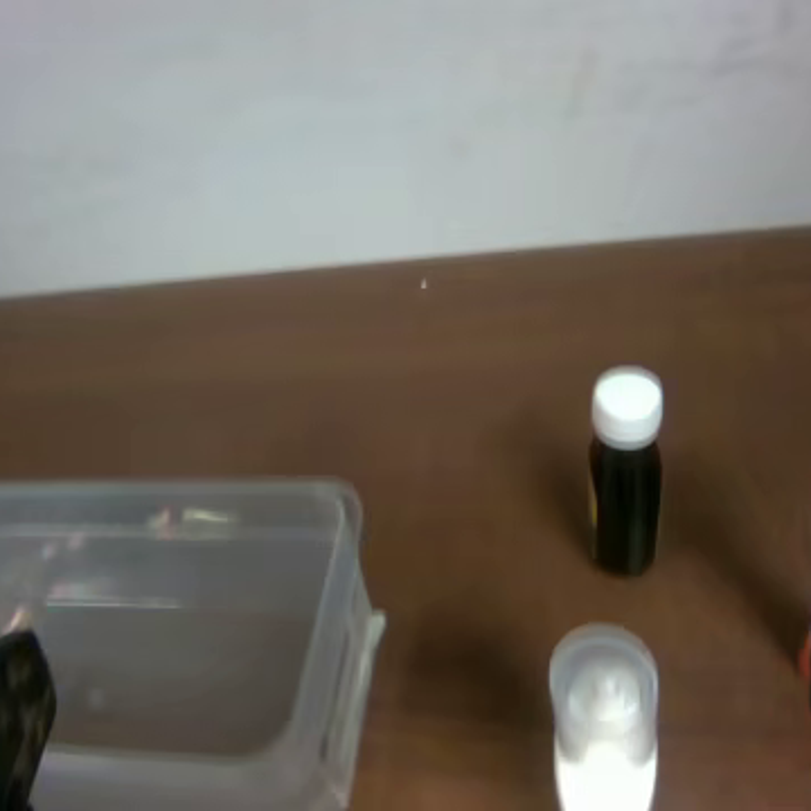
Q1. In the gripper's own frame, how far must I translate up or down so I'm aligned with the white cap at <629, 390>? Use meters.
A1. The TCP, moving up or down in the gripper frame to center on the white cap at <629, 390>, needs to go 0.059 meters down.

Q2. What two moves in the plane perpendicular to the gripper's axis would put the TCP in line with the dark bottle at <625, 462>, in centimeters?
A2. To line the gripper up with the dark bottle at <625, 462> in its own frame, it should move 10.1 centimeters to the right and 9.2 centimeters down.

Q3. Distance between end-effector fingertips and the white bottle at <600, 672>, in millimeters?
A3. 129 millimeters from the fingertips.

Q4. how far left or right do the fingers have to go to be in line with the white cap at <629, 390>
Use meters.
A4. It's 0.100 meters to the right.

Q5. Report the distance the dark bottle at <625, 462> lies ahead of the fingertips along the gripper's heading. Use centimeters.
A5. 22.1 centimeters forward.

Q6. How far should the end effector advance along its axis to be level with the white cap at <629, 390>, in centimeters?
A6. 22.7 centimeters along the approach axis.

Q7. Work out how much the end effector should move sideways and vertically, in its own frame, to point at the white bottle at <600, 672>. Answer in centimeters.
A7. Move the gripper 5.5 centimeters to the right and 8.2 centimeters down.

